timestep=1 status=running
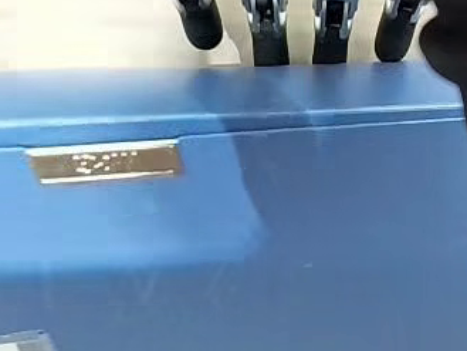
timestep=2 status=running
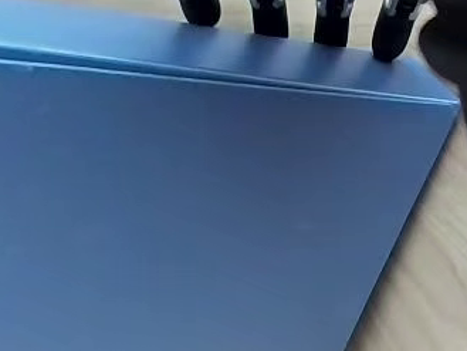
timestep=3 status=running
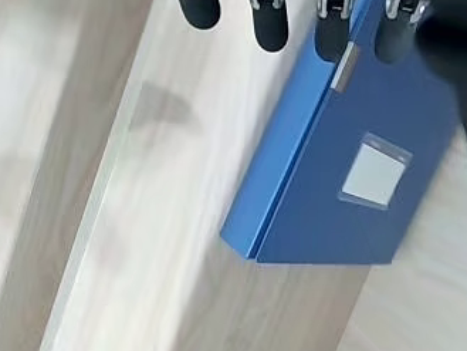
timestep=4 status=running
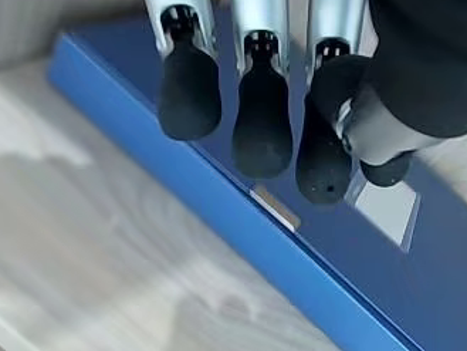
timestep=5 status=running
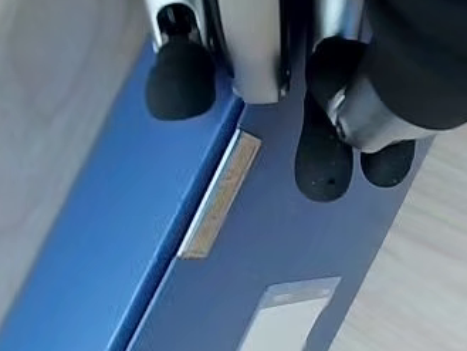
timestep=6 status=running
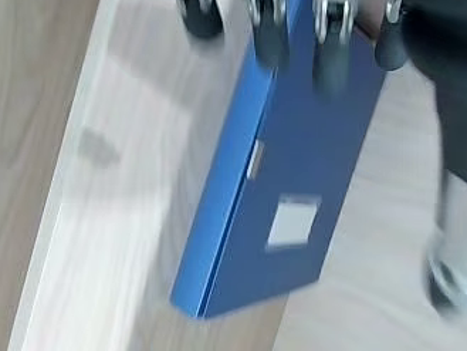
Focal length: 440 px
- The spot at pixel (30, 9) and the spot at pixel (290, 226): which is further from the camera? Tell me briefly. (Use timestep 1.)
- The spot at pixel (30, 9), I'd say.
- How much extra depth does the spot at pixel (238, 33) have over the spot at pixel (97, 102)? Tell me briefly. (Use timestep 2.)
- Just about 30 mm.
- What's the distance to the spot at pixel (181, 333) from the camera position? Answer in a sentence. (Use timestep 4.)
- The depth is 211 mm.
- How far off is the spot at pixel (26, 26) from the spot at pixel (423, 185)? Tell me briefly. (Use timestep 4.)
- About 315 mm.
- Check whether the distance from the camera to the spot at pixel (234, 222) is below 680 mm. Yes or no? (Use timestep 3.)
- Yes.
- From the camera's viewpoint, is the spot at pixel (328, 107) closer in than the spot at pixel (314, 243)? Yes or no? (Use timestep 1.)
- Yes.
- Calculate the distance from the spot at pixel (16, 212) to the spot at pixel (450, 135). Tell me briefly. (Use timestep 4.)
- About 189 mm.
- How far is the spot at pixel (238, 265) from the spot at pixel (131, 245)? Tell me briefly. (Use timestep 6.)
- Approximately 112 mm.
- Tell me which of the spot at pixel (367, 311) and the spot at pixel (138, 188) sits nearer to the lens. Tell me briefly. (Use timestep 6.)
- Should be the spot at pixel (138, 188).
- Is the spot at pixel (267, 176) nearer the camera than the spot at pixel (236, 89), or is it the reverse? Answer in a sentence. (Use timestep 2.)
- It's the spot at pixel (236, 89).
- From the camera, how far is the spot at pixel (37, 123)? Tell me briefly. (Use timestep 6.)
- Somewhere near 673 mm.
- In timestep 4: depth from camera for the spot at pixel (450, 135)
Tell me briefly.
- Looks like 78 mm.
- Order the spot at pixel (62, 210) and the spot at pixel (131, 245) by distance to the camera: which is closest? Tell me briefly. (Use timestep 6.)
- The spot at pixel (62, 210), it seems.
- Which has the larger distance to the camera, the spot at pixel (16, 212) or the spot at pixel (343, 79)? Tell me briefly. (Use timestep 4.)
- The spot at pixel (16, 212), I'd say.
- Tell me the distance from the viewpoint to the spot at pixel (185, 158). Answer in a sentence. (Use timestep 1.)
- The camera is 118 mm from the spot at pixel (185, 158).
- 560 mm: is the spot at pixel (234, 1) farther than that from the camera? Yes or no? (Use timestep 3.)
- No.
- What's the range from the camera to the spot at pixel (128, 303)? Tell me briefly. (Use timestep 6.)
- Close to 377 mm.
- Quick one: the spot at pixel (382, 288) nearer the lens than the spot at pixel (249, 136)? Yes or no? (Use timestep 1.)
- No.
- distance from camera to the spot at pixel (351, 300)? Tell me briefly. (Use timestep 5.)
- Somewhere near 290 mm.
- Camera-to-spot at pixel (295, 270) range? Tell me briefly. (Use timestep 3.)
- About 411 mm from the camera.
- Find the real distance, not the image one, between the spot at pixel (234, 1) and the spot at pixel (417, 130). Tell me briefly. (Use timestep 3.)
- Estimated: 217 mm.
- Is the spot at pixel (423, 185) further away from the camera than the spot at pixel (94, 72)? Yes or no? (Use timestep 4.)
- Yes.
